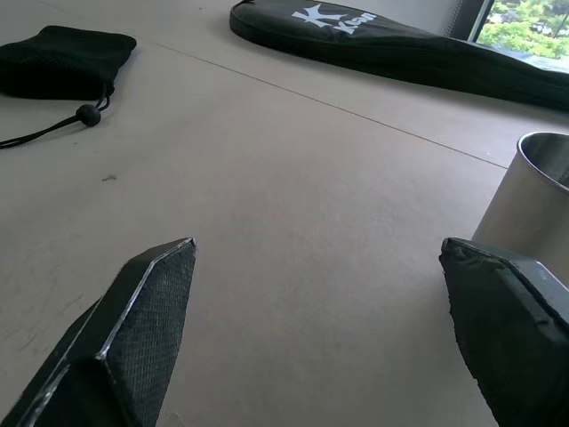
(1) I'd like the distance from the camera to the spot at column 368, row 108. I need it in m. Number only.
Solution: 0.36
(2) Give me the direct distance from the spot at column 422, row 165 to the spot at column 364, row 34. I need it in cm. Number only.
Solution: 23
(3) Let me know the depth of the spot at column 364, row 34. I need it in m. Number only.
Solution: 0.42
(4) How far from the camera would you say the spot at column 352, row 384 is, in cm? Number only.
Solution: 15
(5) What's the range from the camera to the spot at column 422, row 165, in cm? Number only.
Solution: 29
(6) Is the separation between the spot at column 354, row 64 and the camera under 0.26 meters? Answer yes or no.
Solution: No.
